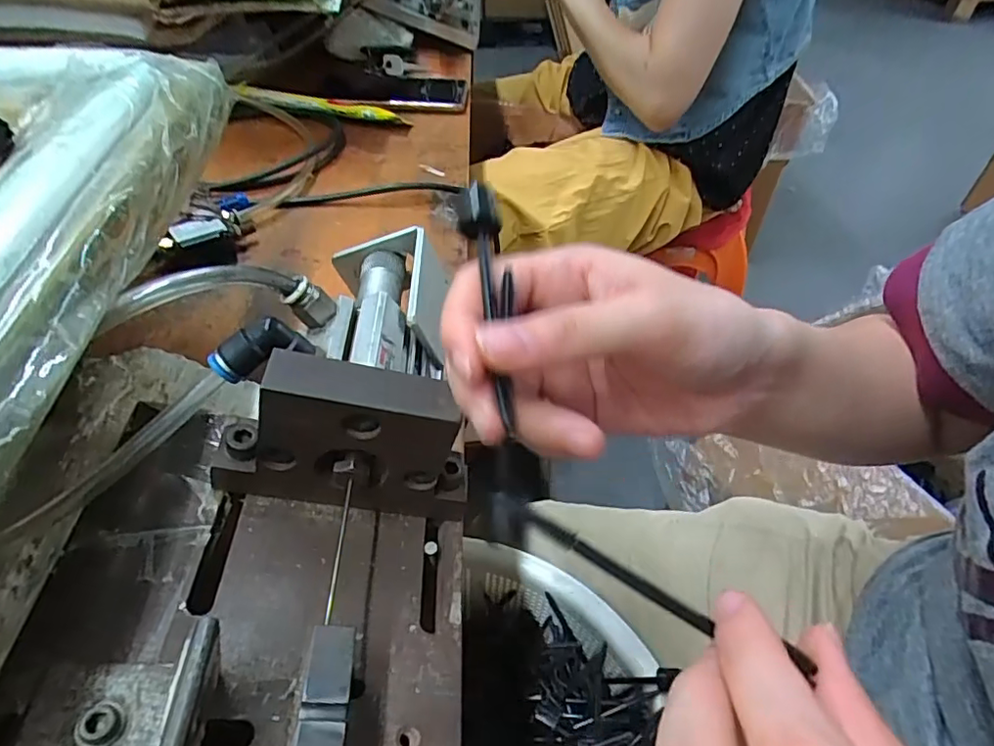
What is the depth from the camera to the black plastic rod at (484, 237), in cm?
18.8
